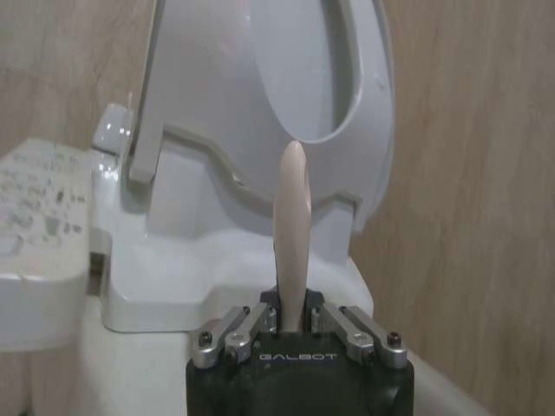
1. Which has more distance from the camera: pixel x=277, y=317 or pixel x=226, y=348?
Pixel x=277, y=317 is further away.
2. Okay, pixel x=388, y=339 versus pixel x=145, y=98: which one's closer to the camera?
Pixel x=388, y=339, by the look of it.
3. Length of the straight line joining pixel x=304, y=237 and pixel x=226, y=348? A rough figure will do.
About 6 cm apart.
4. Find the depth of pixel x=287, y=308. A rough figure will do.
Looks like 16 cm.
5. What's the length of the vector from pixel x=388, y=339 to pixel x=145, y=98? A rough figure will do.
Roughly 28 cm.
